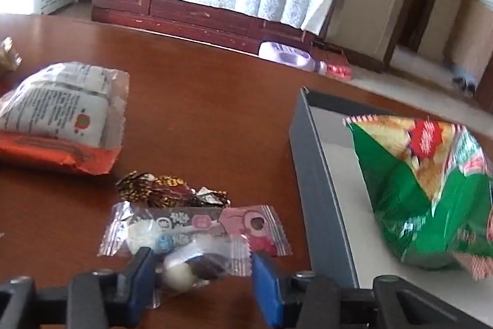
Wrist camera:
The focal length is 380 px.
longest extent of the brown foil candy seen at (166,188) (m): 0.06
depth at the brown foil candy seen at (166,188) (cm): 20
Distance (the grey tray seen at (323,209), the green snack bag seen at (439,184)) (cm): 7
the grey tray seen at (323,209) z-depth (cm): 18
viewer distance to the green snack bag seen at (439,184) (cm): 18
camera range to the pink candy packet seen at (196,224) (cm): 19
